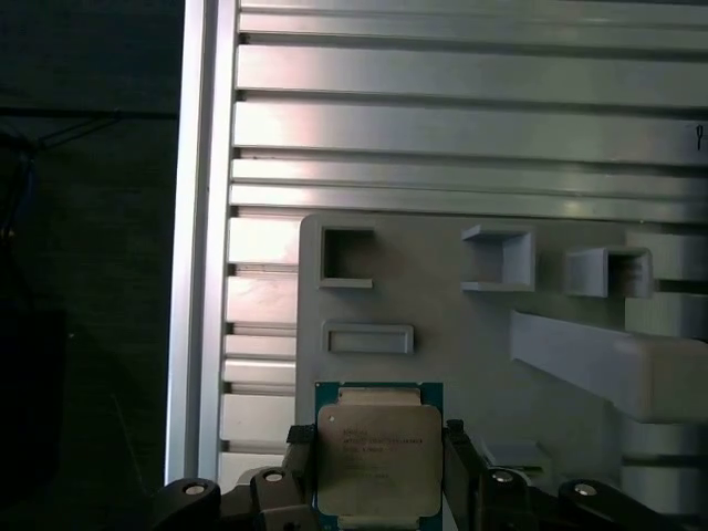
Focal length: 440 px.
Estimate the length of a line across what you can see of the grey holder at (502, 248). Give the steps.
Actual span ≈ 3.8 cm
Opposite edges: (498, 225), (498, 291)
Span in the image = 291 − 225 = 66 px
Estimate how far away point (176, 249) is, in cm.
29.9
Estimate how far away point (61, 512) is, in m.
1.125
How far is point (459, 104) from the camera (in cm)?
30.2
